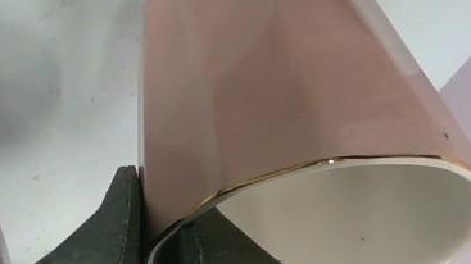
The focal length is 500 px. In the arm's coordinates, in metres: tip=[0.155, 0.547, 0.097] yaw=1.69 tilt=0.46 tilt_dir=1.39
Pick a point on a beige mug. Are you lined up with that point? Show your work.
Beige mug: at (294, 117)
Going straight down, the gripper lands at: (75, 11)
Offset right in the picture: about 0.021 m
Offset up in the picture: about 0.050 m (measured parallel to the ground, though from here the point appears below the landing spot)
Picture right, in the arm's axes = (cos(yaw), sin(yaw)) = (cos(1.69), sin(1.69)) = (-0.119, 0.993)
Picture up, in the arm's axes = (-sin(yaw), cos(yaw)) = (-0.993, -0.119)
Move = offset right * picture right + offset up * picture up = 0.021 * (-0.119, 0.993) + 0.050 * (-0.993, -0.119) = (-0.052, 0.015) m
Goal = tip + move = (0.155, 0.547) + (-0.052, 0.015) = (0.103, 0.562) m
Distance to move = sqrt((-0.052)^2 + 0.015^2) = 0.054 m
Lined up (within 0.02 m)? 0.054 >= 0.02, so no
